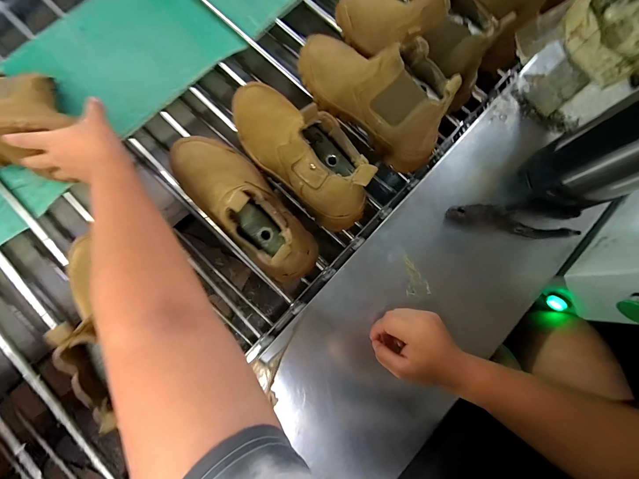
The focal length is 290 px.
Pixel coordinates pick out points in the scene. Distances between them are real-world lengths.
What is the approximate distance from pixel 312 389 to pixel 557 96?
65.4cm

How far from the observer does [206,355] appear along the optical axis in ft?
0.762

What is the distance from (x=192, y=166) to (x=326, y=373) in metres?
0.462

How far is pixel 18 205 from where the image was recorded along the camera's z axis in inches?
19.15

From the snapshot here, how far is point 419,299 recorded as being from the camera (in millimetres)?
414

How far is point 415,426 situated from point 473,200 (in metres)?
0.428

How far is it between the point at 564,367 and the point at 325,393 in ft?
1.311

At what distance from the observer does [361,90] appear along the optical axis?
1.388ft

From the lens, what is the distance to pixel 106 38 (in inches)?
21.61

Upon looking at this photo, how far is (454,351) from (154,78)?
673 millimetres

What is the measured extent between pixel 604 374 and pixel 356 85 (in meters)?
0.539

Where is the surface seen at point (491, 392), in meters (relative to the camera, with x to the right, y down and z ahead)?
(0.203, 0.180, 0.336)

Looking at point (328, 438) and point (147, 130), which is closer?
point (328, 438)

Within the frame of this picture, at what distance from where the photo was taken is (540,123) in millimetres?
470

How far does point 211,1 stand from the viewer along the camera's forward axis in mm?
559

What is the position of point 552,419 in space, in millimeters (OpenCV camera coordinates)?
(261, 201, 320)

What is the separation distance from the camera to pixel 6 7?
1.858 ft

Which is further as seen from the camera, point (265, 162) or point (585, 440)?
point (265, 162)

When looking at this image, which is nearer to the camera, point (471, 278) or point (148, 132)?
point (471, 278)

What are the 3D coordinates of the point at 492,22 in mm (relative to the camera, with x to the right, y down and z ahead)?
(232, -290, 383)

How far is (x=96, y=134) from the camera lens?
1.164ft

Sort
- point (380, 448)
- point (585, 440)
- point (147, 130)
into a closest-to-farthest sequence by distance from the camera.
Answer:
point (585, 440) → point (380, 448) → point (147, 130)

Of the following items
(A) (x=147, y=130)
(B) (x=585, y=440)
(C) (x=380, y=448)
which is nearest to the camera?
(B) (x=585, y=440)
